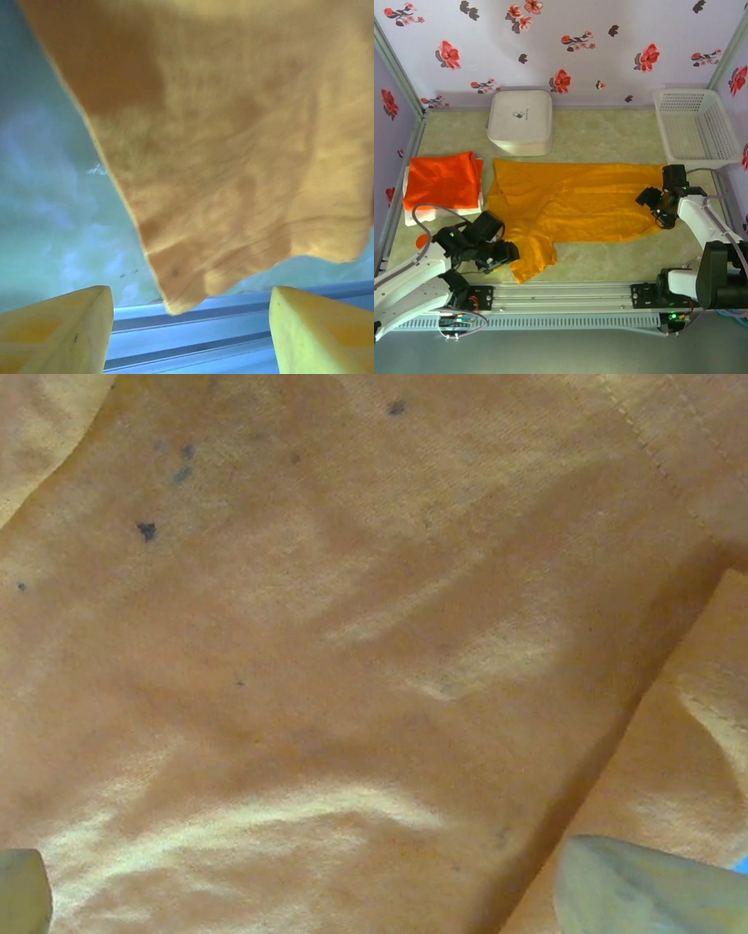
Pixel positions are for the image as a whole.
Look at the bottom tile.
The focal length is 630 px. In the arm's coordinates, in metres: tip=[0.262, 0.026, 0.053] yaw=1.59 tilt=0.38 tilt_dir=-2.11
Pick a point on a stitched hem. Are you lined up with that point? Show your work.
Stitched hem: pixel (648, 410)
Going straight down, the gripper lands at: (364, 755)
Error right in the image ≈ 0.047 m
Error up in the image ≈ 0.066 m
Image right, in the arm's axes = (cos(yaw), sin(yaw)) = (cos(1.59), sin(1.59)) = (-0.019, 1.000)
Image up, in the arm's axes = (-sin(yaw), cos(yaw)) = (-1.000, -0.019)
Move = error right × image right + error up × image up = 0.047 × (-0.019, 1.000) + 0.066 × (-1.000, -0.019) = (-0.067, 0.046) m
Target = tip + move = (0.262, 0.026) + (-0.067, 0.046) = (0.195, 0.072) m
Length of the move = √((-0.067)² + 0.046²) = 0.081 m
Lined up (within 0.02 m)? 0.081 ≥ 0.02, so no
